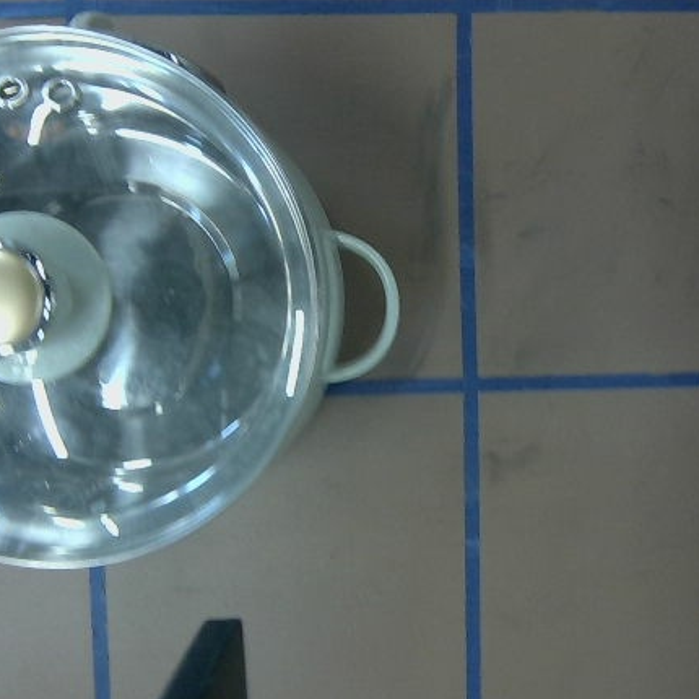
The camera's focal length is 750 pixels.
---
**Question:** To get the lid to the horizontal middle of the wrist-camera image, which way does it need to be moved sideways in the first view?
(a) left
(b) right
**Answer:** b

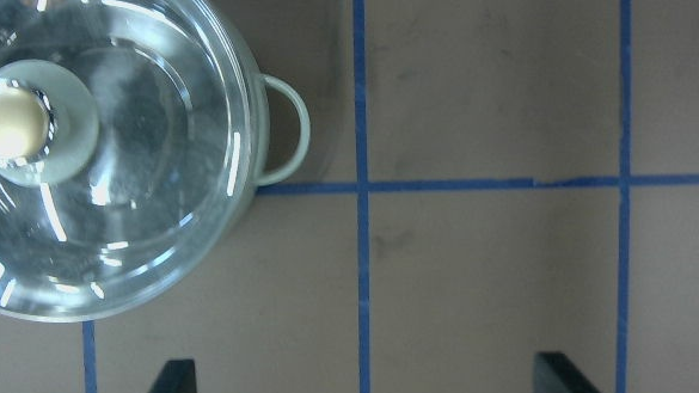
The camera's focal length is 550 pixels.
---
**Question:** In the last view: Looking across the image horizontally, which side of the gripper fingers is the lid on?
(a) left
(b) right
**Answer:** a

